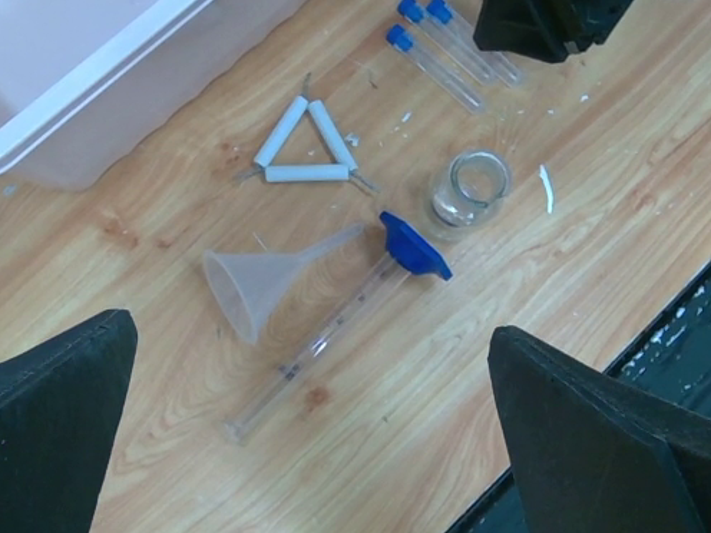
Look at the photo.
claw tip to the funnel located at (253, 278) distance (metres) = 0.231
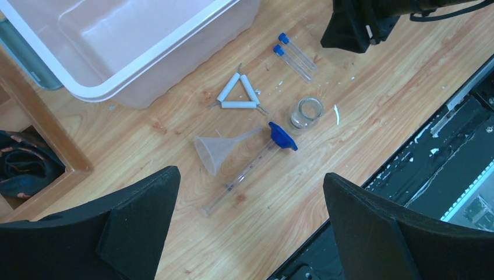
claw tip to the funnel located at (213, 148) distance (metres) = 0.218
